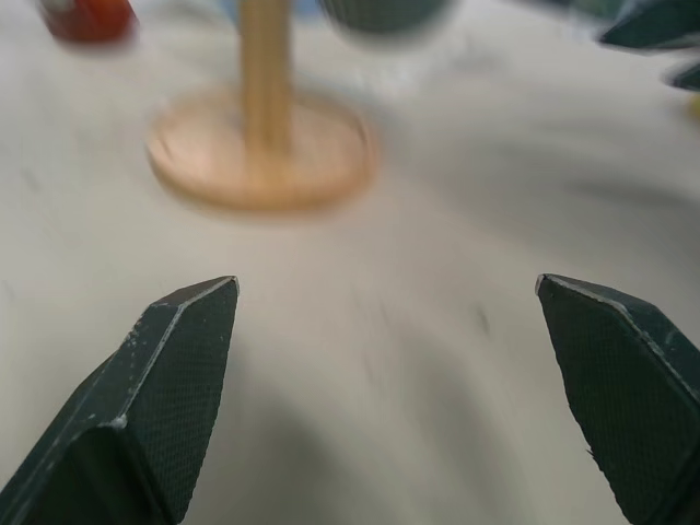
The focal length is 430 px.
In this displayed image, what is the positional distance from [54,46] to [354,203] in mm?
267

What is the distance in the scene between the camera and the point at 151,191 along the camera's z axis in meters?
0.202

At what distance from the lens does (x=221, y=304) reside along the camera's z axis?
0.297 ft

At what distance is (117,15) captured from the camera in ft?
1.075

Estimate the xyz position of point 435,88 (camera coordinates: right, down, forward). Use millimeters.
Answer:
(68, -141, 344)

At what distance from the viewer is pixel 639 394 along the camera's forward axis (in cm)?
6.6

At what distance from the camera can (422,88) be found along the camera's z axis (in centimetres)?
34.1

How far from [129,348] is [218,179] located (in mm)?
154

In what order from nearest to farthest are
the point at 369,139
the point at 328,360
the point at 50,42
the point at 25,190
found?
the point at 328,360, the point at 25,190, the point at 369,139, the point at 50,42

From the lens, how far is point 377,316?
16.1cm

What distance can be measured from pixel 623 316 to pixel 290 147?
195 millimetres

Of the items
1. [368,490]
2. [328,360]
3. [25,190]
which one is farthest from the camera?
[25,190]

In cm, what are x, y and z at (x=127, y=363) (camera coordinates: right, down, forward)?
(-3.2, 1.5, 6.2)

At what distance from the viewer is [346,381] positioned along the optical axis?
13.9 centimetres

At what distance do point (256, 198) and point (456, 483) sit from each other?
0.144 meters

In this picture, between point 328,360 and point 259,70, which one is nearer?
point 328,360

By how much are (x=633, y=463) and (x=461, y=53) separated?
16.56 inches

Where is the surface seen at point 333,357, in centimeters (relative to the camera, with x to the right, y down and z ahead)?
(-0.6, 3.1, 14.5)

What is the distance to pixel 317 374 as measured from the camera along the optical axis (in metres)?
0.138

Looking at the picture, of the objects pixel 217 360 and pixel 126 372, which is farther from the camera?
pixel 217 360

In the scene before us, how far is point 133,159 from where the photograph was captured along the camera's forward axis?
21.9 cm

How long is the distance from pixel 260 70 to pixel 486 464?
194mm

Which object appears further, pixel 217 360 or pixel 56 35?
pixel 56 35
